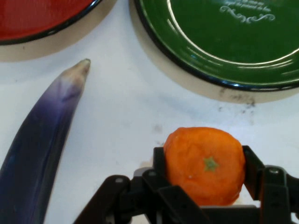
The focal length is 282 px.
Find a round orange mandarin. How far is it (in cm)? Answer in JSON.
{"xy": [204, 164], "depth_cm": 15.5}
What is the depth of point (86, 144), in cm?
27.2
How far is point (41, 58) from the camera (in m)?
0.291
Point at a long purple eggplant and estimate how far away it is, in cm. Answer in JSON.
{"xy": [35, 145], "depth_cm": 23.7}
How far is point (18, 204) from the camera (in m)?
0.224
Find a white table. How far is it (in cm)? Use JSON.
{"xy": [126, 116], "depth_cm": 27.5}
